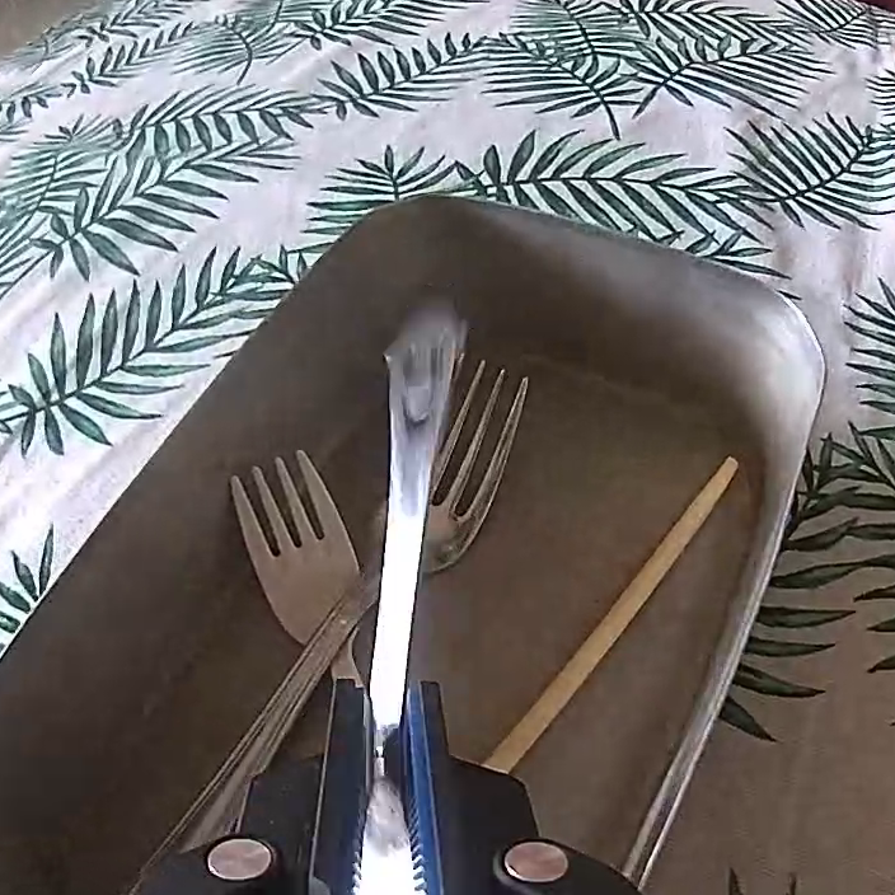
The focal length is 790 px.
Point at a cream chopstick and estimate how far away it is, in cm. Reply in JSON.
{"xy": [688, 525], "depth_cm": 18.7}
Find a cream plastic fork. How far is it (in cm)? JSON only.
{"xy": [307, 566], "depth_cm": 19.0}
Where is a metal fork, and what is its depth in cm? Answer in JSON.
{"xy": [468, 479], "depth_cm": 20.3}
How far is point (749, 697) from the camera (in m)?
0.167
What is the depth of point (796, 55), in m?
0.330
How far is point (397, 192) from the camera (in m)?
0.287
